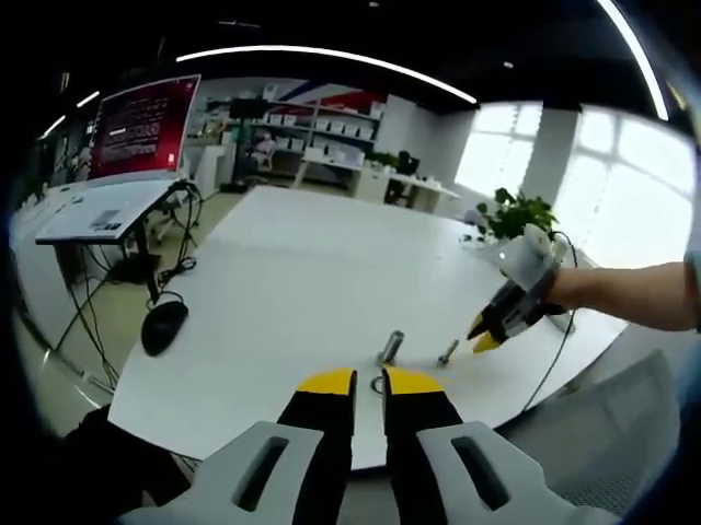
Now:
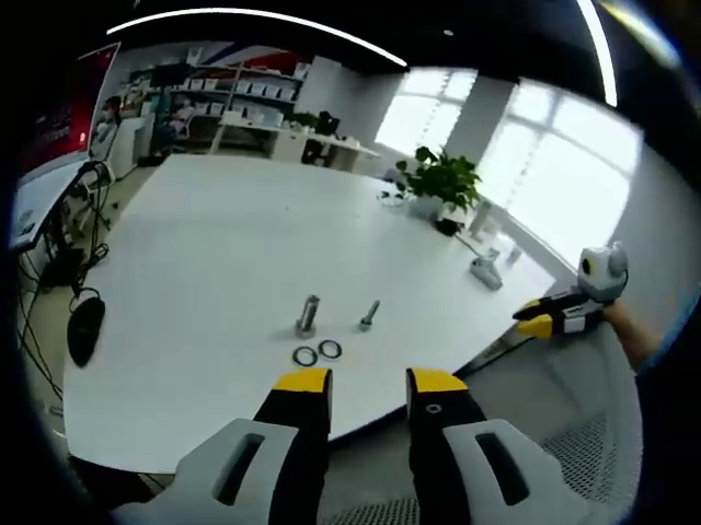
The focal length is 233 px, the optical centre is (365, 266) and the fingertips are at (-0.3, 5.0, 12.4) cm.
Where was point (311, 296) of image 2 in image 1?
[396, 331]
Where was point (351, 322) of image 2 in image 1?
[429, 358]
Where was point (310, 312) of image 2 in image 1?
[394, 345]
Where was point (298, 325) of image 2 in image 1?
[380, 356]
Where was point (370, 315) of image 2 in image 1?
[448, 353]
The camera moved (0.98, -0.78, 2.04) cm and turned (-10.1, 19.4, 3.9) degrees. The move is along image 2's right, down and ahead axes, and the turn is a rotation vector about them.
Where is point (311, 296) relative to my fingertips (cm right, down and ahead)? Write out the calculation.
In image 1: (396, 331)
Lens distortion: small
Corrected for the turn = (396, 331) rotated by (10.1, -19.4, -3.9) degrees = (319, 289)
Disparity in x = 319 - 311 = 8 px, too small to triangulate
Depth ≈ 30.2 cm
Right of the camera ≈ -7.1 cm
Down from the camera ≈ 4.0 cm
From the fingertips = (right, down, depth) - fingertips = (-7.1, 4.0, 30.2) - (-0.3, 5.0, 12.4) = (-6.8, -1.0, 17.8) cm
Between the fingers? no
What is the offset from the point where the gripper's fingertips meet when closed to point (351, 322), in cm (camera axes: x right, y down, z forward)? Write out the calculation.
In image 1: (429, 358)
Lens distortion: too large to triangulate
Depth ≈ 38.5 cm
Right of the camera = (x - centre x) × depth / focal length = (351 - 365) × 38.5 / 233 = -2.3 cm
Down from the camera = (y - centre y) × depth / focal length = (322 - 266) × 38.5 / 233 = 9.3 cm
From the fingertips = (right, down, depth) - fingertips = (-2.3, 9.3, 38.5) - (-0.3, 5.0, 12.4) = (-2.0, 4.3, 26.1) cm
Between the fingers? no
